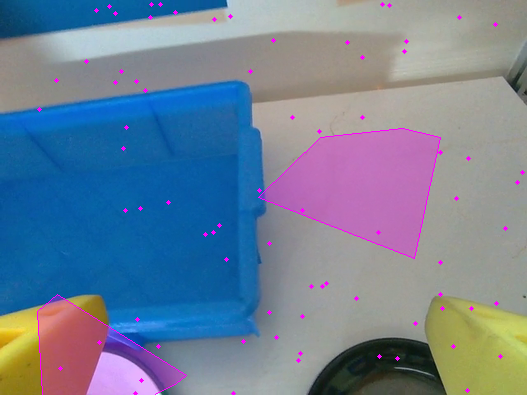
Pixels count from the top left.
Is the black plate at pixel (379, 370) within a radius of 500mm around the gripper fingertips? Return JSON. {"value": true}
